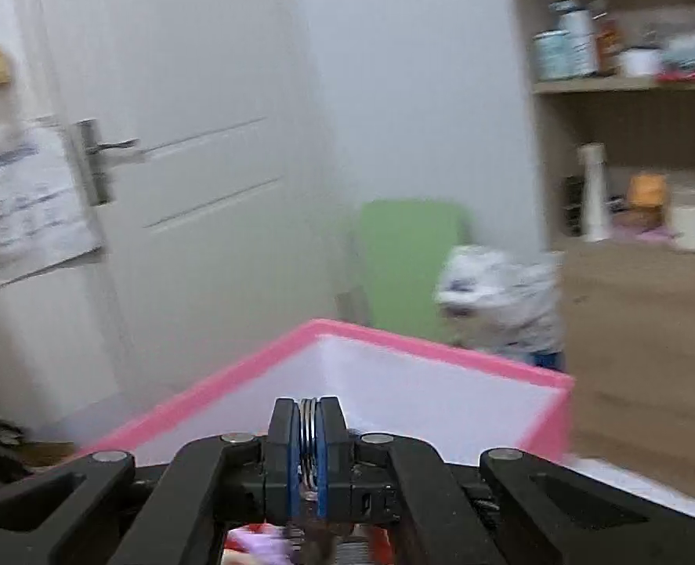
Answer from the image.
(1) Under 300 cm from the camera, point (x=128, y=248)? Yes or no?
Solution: Yes.
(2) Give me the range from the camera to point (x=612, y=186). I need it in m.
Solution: 1.128
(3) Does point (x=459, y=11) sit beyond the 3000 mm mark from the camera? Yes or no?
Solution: No.
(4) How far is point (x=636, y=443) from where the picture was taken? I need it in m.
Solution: 1.092
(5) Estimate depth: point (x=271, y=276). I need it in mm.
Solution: 1734
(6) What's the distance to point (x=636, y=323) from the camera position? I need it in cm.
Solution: 101.2
